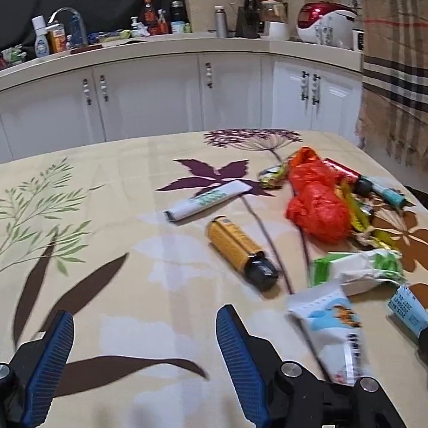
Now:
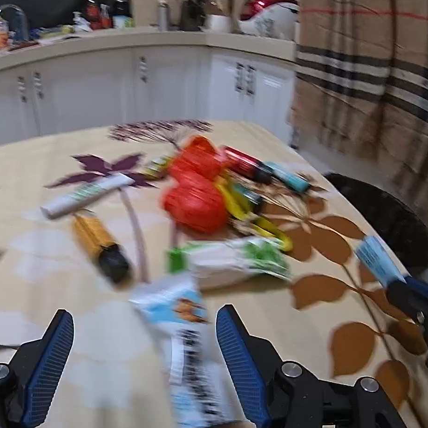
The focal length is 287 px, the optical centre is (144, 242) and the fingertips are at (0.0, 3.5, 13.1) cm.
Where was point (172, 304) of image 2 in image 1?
[330, 311]
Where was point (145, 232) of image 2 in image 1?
[275, 240]
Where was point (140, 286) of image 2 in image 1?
[288, 294]
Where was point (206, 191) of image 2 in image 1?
[335, 202]
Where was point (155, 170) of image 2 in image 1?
[272, 179]
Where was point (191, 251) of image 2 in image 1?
[333, 260]
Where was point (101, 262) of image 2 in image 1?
[248, 270]
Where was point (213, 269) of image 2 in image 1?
[354, 277]
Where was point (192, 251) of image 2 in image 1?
[334, 260]
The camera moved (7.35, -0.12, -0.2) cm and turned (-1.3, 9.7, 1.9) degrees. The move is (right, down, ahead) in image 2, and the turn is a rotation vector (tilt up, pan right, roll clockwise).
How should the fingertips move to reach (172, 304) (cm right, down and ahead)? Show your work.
Match in image 1: (330, 311)
Lens distortion: too large to triangulate
Depth ≈ 16.5 cm
Right of the camera = (x - centre x) × depth / focal length = (172 - 144) × 16.5 / 287 = 1.6 cm
Down from the camera = (y - centre y) × depth / focal length = (304 - 242) × 16.5 / 287 = 3.6 cm
From the fingertips = (right, down, depth) - fingertips = (1.6, 3.6, 16.5) - (0.0, 3.5, 13.1) = (1.6, 0.1, 3.4) cm
Between the fingers? no
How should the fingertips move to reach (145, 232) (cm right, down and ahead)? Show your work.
Match in image 1: (275, 240)
Lens distortion: too large to triangulate
Depth ≈ 24.8 cm
Right of the camera = (x - centre x) × depth / focal length = (145 - 144) × 24.8 / 287 = 0.1 cm
Down from the camera = (y - centre y) × depth / focal length = (232 - 242) × 24.8 / 287 = -0.9 cm
From the fingertips = (right, down, depth) - fingertips = (0.1, -0.9, 24.8) - (0.0, 3.5, 13.1) = (0.1, -4.4, 11.7) cm
Between the fingers? no
